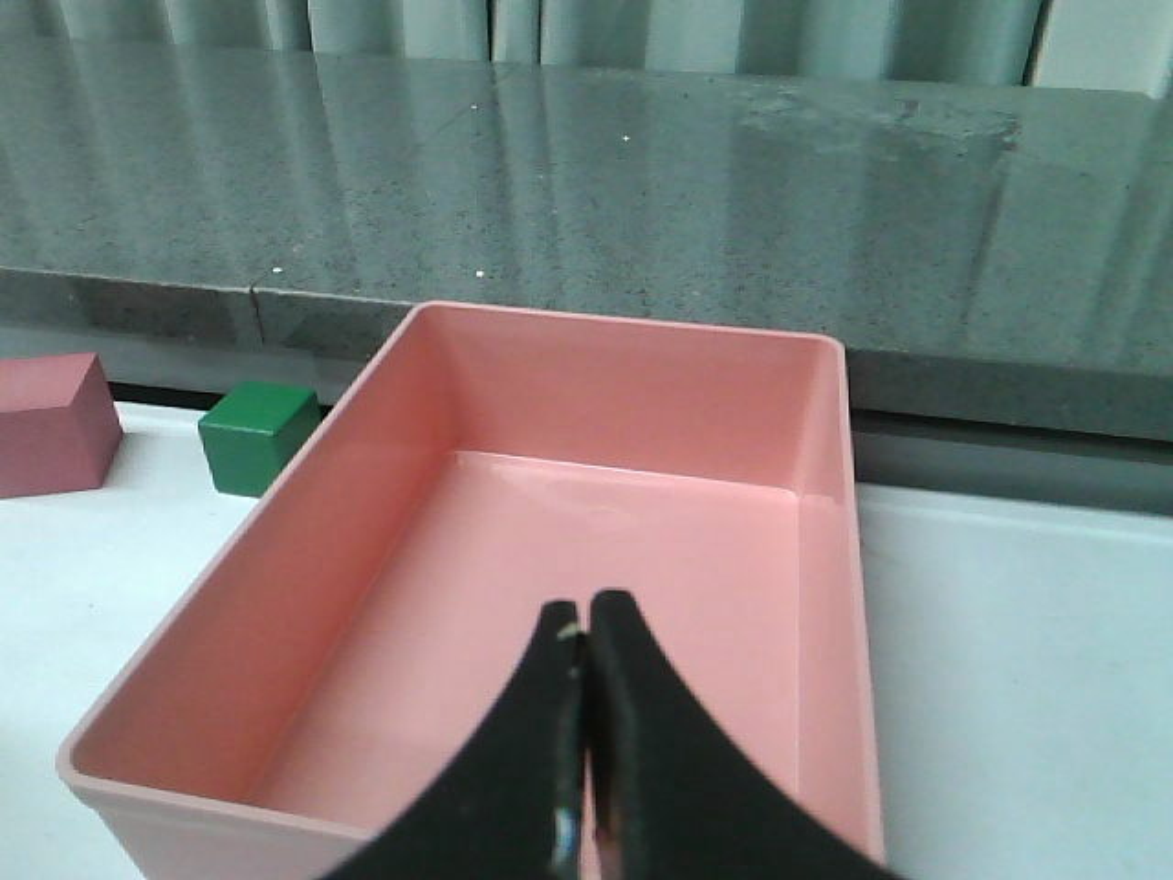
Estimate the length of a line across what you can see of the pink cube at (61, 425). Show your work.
Actual size ≈ 7.8 cm
Edge pixels: (61, 356), (61, 490)
Apparent size = 490 - 356 = 134 px
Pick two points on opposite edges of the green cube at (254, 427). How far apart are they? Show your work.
Actual size ≈ 6.9 cm
Edge pixels: (212, 480), (288, 386)
Apparent size = sqrt((288 - 212)^2 + (480 - 386)^2) = 121 px
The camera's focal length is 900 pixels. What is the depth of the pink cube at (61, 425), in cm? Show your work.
Distance = focal length * actual size / apparent size = 900 * 7.8 / 134 = 52.4 cm
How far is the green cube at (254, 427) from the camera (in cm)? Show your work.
Distance = focal length * actual size / apparent size = 900 * 6.9 / 121 = 51.3 cm
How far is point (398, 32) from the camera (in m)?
1.078
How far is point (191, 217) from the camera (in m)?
0.633
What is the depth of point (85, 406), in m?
0.525
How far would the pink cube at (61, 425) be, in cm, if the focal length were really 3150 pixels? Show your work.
Distance = focal length * actual size / apparent size = 3150 * 7.8 / 134 = 183.4 cm
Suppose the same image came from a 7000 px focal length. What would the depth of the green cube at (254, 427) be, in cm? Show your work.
Distance = focal length * actual size / apparent size = 7000 * 6.9 / 121 = 399.2 cm
